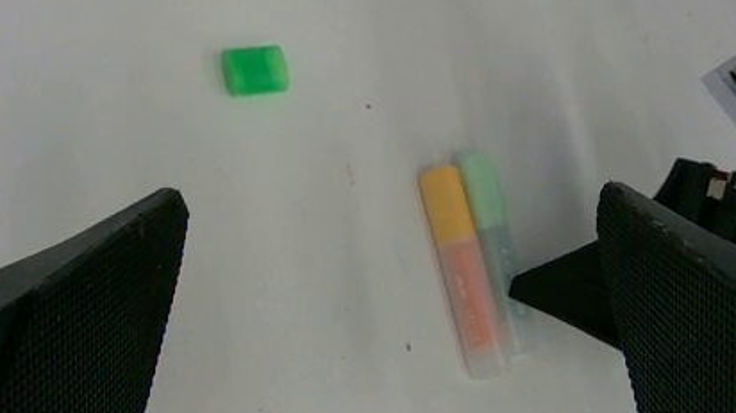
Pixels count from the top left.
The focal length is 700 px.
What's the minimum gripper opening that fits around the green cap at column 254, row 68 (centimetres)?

~3.6 cm.

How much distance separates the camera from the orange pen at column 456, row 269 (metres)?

~0.389 m.

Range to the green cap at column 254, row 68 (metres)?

~0.374 m.

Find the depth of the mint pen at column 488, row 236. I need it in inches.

~15.9 in.

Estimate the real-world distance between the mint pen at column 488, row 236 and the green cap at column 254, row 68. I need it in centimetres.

~16.3 cm.

